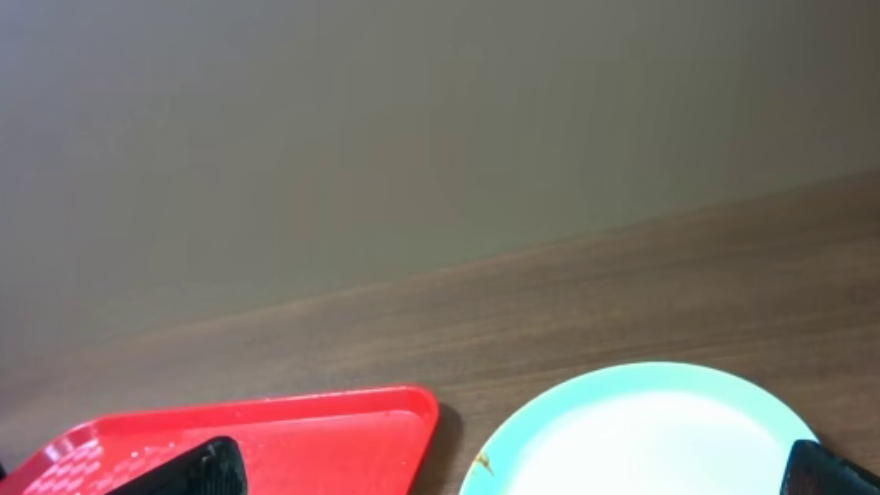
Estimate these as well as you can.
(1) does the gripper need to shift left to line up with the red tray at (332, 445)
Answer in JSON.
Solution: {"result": true}
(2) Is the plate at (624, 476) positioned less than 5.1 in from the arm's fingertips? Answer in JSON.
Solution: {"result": false}
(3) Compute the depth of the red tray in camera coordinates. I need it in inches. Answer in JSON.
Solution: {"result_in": 16.2}
